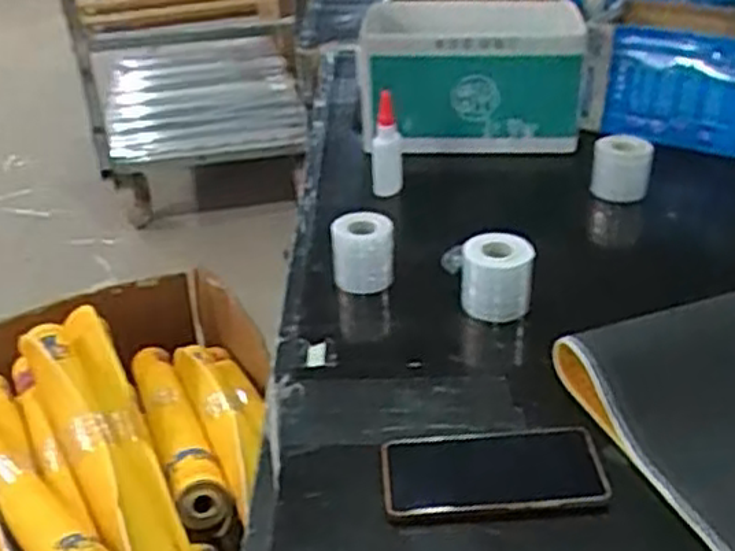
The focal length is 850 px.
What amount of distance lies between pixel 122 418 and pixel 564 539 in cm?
60.9

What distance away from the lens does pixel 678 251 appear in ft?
3.82

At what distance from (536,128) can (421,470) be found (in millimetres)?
608

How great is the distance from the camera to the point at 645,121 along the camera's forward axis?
1.16 m

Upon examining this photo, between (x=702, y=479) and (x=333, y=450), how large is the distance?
0.927ft

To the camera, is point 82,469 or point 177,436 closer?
point 82,469

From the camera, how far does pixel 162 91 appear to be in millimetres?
2836

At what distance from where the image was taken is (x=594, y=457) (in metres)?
0.66

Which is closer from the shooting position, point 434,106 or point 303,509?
point 303,509

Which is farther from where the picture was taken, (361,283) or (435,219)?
(435,219)

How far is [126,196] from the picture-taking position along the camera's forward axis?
2.63 m

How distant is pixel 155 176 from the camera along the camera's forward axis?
258.3 centimetres

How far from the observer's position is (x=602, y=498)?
0.62 meters

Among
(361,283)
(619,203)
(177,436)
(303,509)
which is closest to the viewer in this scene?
(303,509)

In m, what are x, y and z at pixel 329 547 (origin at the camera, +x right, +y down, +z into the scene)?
(-0.027, 0.195, 0.607)

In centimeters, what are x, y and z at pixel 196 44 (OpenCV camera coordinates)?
(-56.2, -76.1, 280.8)

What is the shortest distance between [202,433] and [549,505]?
61.8cm

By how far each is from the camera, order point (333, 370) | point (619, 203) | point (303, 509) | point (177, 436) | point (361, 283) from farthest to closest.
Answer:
point (177, 436) → point (619, 203) → point (361, 283) → point (333, 370) → point (303, 509)

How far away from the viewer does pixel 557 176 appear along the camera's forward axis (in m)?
1.18

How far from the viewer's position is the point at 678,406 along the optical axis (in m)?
0.66

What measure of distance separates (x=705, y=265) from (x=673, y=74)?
0.29 meters

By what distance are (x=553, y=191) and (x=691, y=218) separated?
19.1 cm

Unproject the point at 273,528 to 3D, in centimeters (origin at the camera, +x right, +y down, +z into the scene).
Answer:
(-6.8, 18.4, 61.9)
